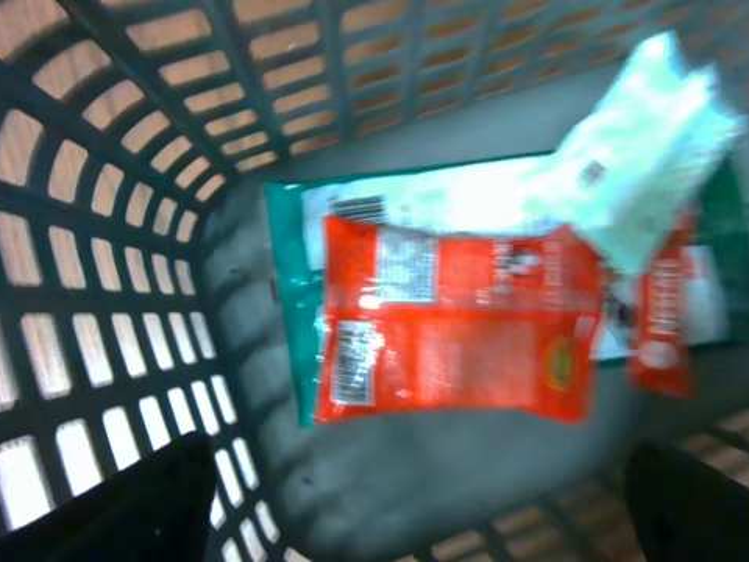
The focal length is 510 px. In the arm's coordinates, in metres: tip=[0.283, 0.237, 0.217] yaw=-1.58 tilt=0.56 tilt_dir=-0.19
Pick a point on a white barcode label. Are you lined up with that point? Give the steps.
White barcode label: pixel (356, 333)
Going straight down, the gripper lands at: (378, 379)
Error right in the picture: about -0.011 m
Error up in the picture: about 0.023 m
Picture right, in the arm's axes = (cos(yaw), sin(yaw)) = (cos(-1.58), sin(-1.58)) = (-0.009, -1.000)
Picture up, in the arm's axes = (-sin(yaw), cos(yaw)) = (1.000, -0.009)
Move = error right * picture right + error up * picture up = -0.011 * (-0.009, -1.000) + 0.023 * (1.000, -0.009) = (0.023, 0.011) m
Goal = tip + move = (0.283, 0.237) + (0.023, 0.011) = (0.306, 0.248) m
Length of the move = sqrt(0.023^2 + 0.011^2) = 0.025 m
Lined up (within 0.02 m)? 0.025 >= 0.02, so no
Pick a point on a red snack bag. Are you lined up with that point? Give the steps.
Red snack bag: pixel (464, 313)
Going straight down, the gripper lands at: (378, 379)
Error right in the picture: about 0.045 m
Error up in the picture: about 0.033 m
Picture right, in the arm's axes = (cos(yaw), sin(yaw)) = (cos(-1.58), sin(-1.58)) = (-0.009, -1.000)
Picture up, in the arm's axes = (-sin(yaw), cos(yaw)) = (1.000, -0.009)
Move = error right * picture right + error up * picture up = 0.045 * (-0.009, -1.000) + 0.033 * (1.000, -0.009) = (0.033, -0.045) m
Goal = tip + move = (0.283, 0.237) + (0.033, -0.045) = (0.316, 0.192) m
Length of the move = sqrt(0.033^2 + (-0.045)^2) = 0.056 m
Lined up (within 0.02 m)? 0.056 >= 0.02, so no
